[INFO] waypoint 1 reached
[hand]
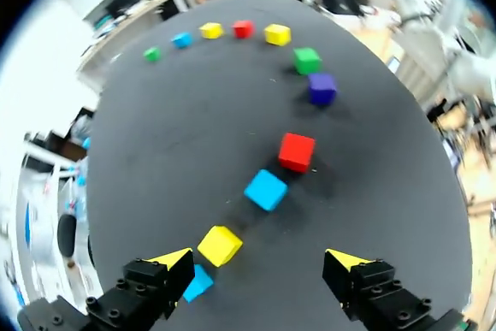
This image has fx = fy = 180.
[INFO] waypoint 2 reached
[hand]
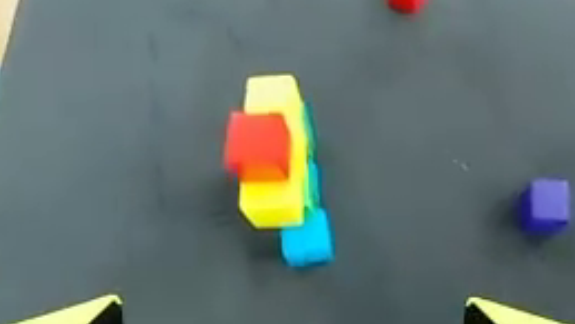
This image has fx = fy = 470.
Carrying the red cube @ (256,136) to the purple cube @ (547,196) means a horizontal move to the right in the frame.
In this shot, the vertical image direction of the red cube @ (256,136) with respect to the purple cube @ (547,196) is up.
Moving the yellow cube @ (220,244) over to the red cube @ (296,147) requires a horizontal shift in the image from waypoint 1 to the right.
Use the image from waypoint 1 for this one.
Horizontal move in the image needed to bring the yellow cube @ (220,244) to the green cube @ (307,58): right.
